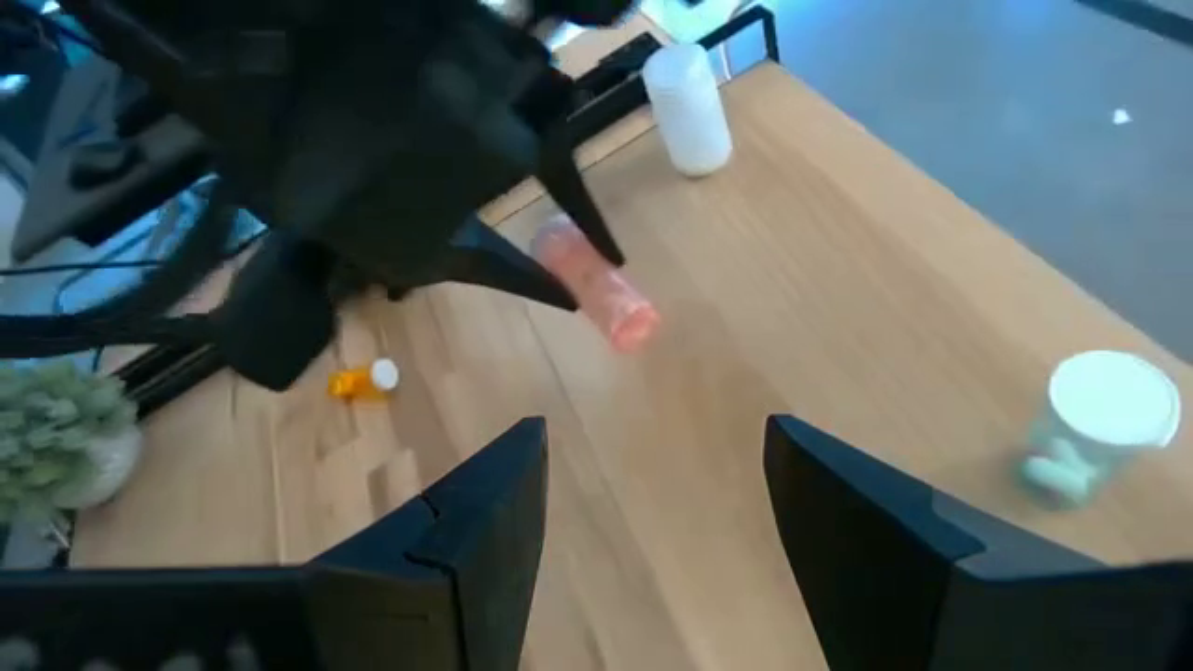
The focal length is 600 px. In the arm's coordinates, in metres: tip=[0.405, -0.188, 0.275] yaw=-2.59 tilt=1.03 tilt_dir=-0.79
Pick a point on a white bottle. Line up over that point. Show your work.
White bottle: at (688, 109)
Where the gripper would land: (772, 598)
Error right in the picture ≈ 0.000 m
Error up in the picture ≈ 0.211 m
Picture right, in the arm's axes = (cos(yaw), sin(yaw)) = (cos(-2.59), sin(-2.59)) = (-0.852, -0.524)
Picture up, in the arm's axes = (-sin(yaw), cos(yaw)) = (0.524, -0.852)
Move = error right · picture right + error up · picture up = 0.000 · (-0.852, -0.524) + 0.211 · (0.524, -0.852) = (0.111, -0.180) m
New position = tip + move = (0.405, -0.188) + (0.111, -0.180) = (0.516, -0.368) m
Length of the move = √(0.111² + (-0.180)²) = 0.211 m
Lined up to begin with (within 0.02 m)? 0.211 ≥ 0.02, so no
